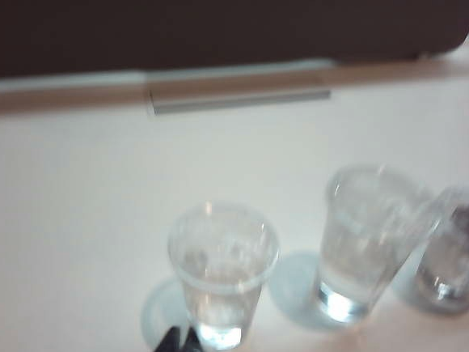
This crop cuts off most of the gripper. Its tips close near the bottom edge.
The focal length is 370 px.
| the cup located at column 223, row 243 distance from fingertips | 221 mm. |
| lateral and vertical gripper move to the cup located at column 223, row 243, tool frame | 12 mm right, 111 mm down. |
